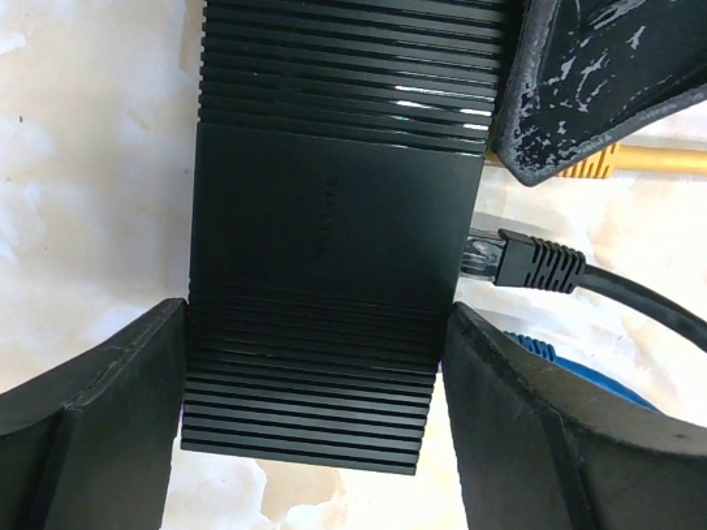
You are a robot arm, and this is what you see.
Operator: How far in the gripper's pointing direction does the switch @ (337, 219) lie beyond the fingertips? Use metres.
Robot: 0.007 metres
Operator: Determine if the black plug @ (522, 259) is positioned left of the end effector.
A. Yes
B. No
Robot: B
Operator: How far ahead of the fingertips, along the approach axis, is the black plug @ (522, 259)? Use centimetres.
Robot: 1.0 centimetres
